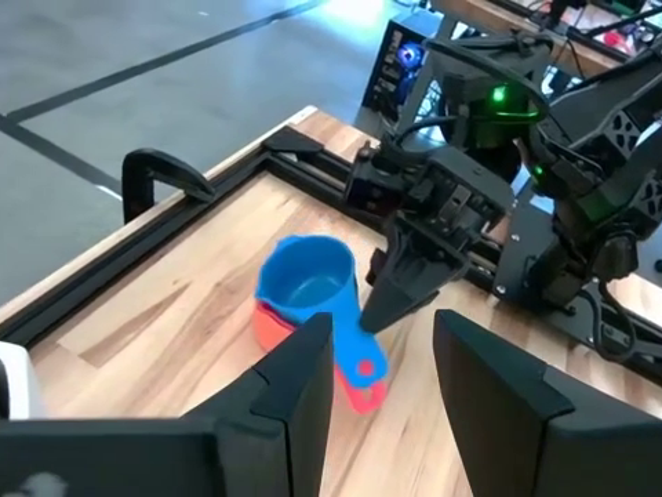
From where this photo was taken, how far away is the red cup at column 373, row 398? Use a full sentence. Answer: The red cup at column 373, row 398 appears at a camera distance of 0.34 m.
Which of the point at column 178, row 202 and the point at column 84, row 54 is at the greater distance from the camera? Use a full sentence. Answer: Given the point at column 178, row 202 and the point at column 84, row 54, the farther one from the lens is the point at column 84, row 54.
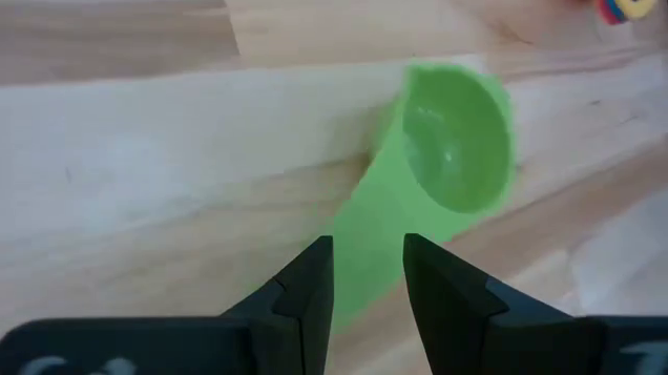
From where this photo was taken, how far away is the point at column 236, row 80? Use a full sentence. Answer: The point at column 236, row 80 appears at a camera distance of 0.14 m.
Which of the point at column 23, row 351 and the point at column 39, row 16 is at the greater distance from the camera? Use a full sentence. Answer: Given the point at column 23, row 351 and the point at column 39, row 16, the farther one from the lens is the point at column 39, row 16.
